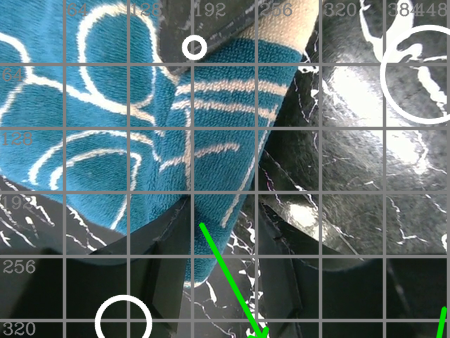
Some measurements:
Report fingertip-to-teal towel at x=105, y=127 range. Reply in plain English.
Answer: It's 7.4 cm.
